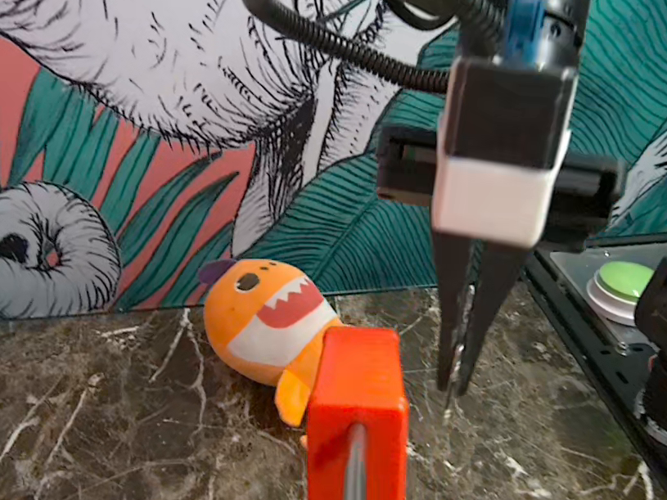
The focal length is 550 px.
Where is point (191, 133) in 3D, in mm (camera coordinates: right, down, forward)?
(-160, -121, 629)

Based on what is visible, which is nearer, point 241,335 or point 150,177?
point 241,335

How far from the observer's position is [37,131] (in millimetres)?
611

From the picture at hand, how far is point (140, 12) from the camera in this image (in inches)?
22.38

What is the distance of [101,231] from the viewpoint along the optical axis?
671 millimetres

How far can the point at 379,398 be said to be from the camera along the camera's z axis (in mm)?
109

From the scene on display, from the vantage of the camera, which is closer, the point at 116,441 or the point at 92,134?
the point at 116,441

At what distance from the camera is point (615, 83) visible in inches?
26.53

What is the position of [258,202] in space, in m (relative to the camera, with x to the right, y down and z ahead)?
(-0.091, -0.053, 0.675)

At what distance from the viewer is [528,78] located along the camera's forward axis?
0.467 ft

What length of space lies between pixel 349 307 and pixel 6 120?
0.42 metres

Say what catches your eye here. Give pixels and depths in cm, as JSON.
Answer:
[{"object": "red padlock", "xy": [354, 425], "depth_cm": 10.7}]

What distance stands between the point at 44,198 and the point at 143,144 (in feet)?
0.44

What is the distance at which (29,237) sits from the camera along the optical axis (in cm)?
66.6

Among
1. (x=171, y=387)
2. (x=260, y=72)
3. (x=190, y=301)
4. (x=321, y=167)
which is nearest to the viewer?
(x=171, y=387)

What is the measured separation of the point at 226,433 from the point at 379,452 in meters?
0.42

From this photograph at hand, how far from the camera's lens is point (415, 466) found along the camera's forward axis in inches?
17.99

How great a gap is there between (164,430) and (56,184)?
31.0 centimetres
